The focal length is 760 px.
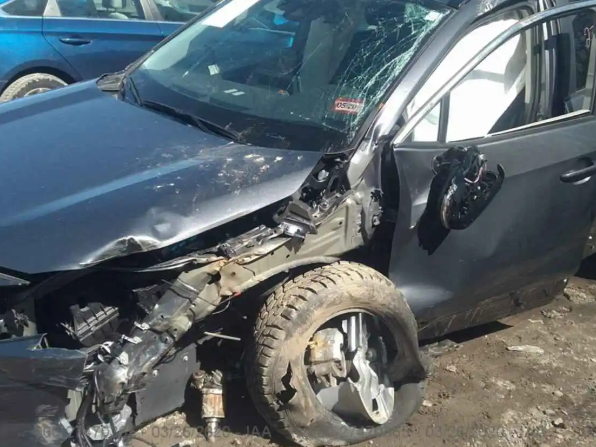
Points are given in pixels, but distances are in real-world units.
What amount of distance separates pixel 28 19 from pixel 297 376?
463cm

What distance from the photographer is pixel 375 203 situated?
3.16m

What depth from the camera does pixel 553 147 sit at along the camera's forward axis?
11.6 ft

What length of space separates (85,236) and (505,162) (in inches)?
72.3

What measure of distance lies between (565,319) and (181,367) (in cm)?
258

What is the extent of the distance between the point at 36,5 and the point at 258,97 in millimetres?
3774

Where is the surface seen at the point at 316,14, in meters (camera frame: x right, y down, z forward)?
(0.09, -1.02, 3.74)

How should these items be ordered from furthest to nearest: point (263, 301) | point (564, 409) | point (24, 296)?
point (564, 409)
point (263, 301)
point (24, 296)

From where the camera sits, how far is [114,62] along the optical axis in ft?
21.8

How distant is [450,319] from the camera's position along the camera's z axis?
11.8 ft

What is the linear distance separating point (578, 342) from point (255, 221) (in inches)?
89.2

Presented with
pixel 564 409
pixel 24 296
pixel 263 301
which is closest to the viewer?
pixel 24 296

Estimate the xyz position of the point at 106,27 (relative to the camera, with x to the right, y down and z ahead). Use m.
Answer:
(-1.68, -1.71, 6.67)

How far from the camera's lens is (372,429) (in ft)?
10.7

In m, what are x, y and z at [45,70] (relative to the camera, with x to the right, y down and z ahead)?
(-2.12, -1.28, 6.39)

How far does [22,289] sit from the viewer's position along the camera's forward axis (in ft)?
8.50

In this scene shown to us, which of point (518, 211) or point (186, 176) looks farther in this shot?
point (518, 211)

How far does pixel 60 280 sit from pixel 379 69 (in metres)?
1.63

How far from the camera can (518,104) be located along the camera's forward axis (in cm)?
354

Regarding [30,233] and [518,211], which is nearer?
[30,233]

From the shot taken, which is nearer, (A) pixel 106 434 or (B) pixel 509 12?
(A) pixel 106 434

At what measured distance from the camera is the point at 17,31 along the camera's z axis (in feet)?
20.4

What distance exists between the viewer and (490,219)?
3.37 metres
